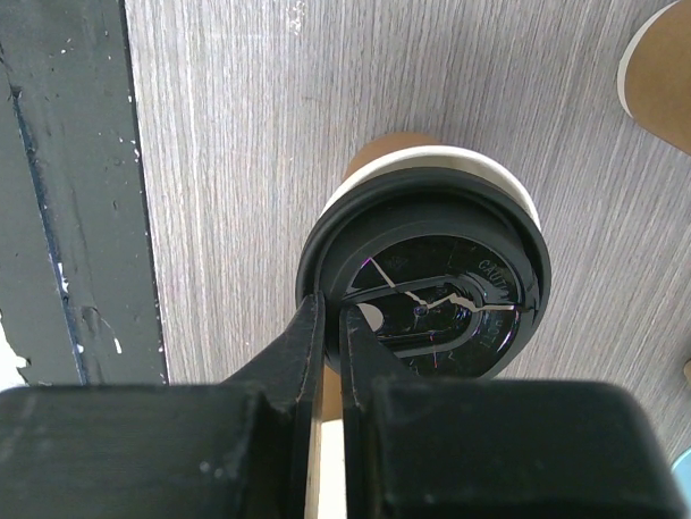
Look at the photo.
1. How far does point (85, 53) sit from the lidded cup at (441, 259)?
206 mm
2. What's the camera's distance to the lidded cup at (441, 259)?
140 mm
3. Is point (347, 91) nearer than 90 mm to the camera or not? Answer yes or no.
No
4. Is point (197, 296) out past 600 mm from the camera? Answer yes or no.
No
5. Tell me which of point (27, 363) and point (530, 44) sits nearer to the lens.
Point (530, 44)
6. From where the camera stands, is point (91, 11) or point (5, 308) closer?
Point (91, 11)
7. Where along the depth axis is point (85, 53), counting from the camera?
218 mm
